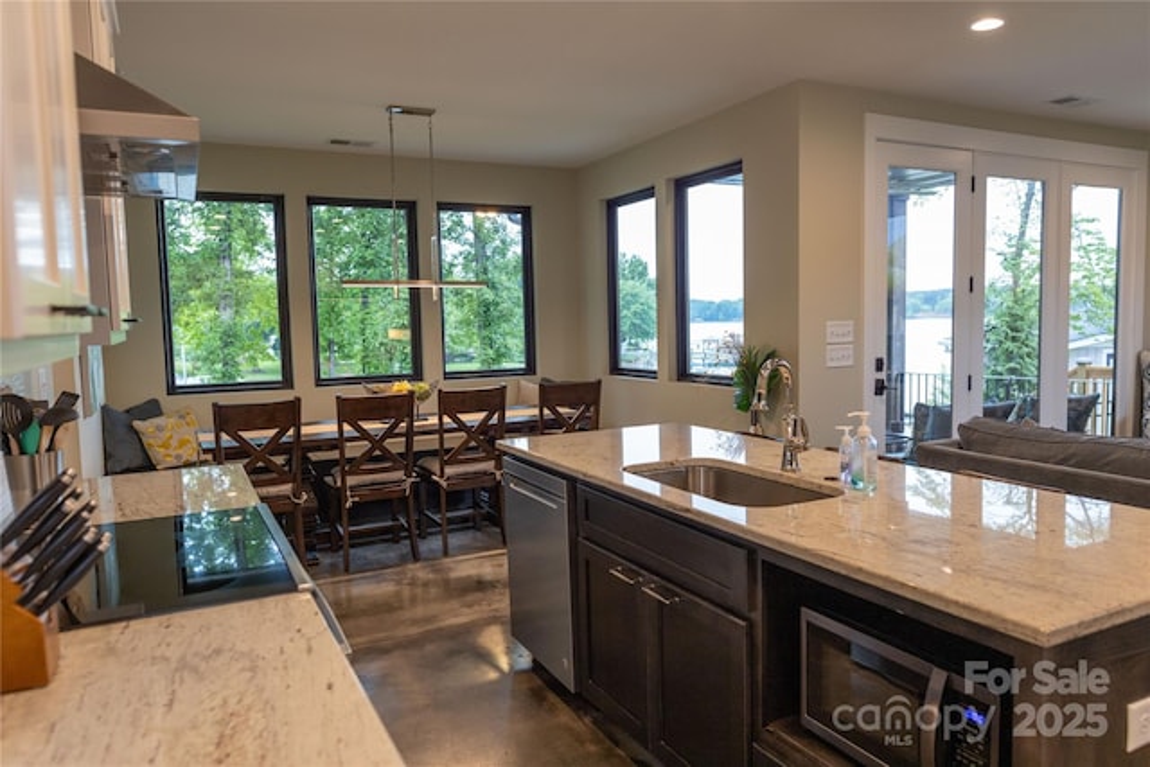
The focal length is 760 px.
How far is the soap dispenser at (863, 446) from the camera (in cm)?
203.1
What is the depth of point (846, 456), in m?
2.076
